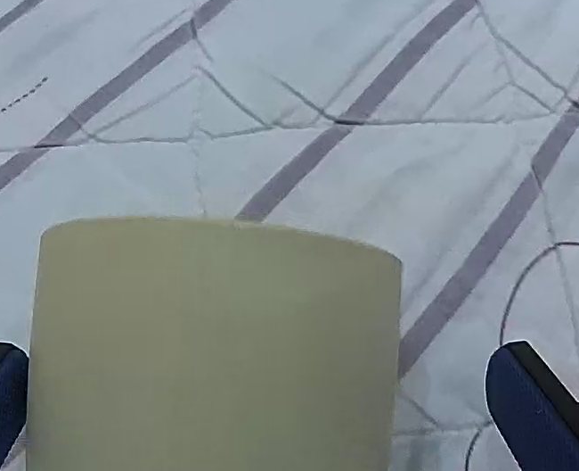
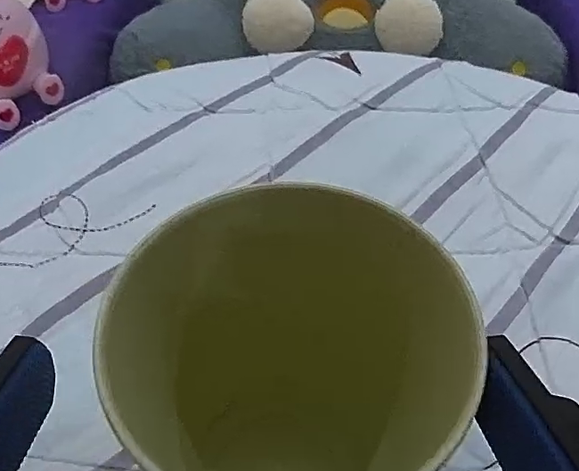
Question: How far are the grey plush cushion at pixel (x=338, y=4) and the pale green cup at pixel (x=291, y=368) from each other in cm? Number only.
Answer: 61.9

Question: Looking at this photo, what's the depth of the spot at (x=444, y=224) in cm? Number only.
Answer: 24.3

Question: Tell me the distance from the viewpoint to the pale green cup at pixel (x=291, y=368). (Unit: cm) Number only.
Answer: 16.8

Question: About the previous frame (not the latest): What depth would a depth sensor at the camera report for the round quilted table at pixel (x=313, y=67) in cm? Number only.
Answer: 17.8

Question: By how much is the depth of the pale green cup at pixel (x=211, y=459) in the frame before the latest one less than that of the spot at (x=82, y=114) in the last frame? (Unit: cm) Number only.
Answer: 21.6

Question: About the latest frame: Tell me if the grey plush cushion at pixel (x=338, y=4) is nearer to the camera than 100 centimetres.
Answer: yes

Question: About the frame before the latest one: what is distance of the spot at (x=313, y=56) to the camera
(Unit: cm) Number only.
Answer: 17.9

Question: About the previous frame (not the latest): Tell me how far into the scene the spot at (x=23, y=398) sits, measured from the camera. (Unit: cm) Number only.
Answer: 10.2

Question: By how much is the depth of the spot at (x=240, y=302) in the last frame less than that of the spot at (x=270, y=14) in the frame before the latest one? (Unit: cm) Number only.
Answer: 3.9

